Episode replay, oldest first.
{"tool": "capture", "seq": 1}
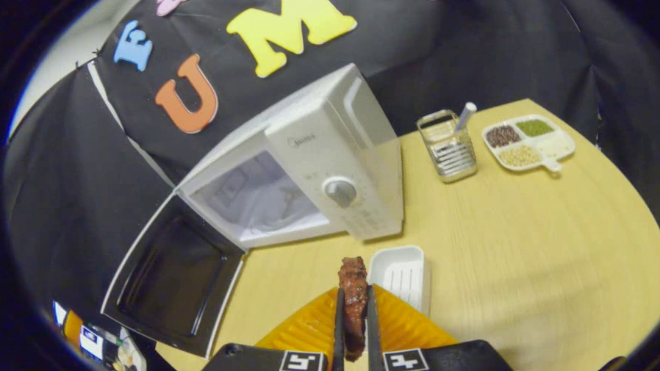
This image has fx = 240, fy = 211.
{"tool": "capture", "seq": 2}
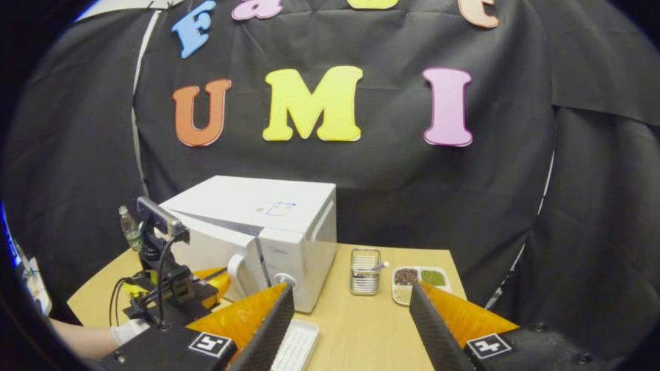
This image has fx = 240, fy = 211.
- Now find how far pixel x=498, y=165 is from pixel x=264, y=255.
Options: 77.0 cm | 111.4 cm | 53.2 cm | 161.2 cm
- 77.0 cm
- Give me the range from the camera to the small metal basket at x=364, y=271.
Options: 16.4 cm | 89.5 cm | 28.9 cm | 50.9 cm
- 50.9 cm
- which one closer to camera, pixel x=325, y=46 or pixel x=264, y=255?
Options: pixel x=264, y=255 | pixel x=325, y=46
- pixel x=264, y=255
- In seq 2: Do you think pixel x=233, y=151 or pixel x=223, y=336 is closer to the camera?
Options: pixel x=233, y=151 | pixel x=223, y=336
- pixel x=223, y=336
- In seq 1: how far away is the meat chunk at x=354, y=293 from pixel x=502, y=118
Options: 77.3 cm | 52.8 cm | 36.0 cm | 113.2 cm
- 52.8 cm
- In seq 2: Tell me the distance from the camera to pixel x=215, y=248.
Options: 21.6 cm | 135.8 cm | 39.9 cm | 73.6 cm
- 39.9 cm
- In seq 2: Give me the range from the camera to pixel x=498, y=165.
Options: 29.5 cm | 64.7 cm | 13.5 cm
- 64.7 cm
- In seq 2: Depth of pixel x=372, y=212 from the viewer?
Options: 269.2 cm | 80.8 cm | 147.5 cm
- 80.8 cm
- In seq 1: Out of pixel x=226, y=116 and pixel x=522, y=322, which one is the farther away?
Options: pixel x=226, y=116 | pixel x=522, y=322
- pixel x=226, y=116
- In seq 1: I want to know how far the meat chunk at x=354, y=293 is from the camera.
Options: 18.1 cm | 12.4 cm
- 12.4 cm
